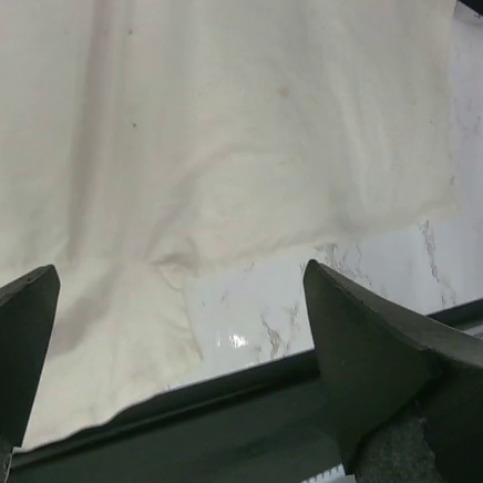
Operator: From the wrist camera view, is the black strip at x=266, y=398 on the gripper's left side? (Y/N)
If something is missing from the image, reply "None".
Robot: N
Operator: Is the gripper currently to the right of the cloth at x=155, y=99, so that it must move left? (Y/N)
If something is missing from the image, reply "None".
Robot: Y
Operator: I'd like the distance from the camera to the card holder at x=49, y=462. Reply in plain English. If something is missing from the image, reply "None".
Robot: None
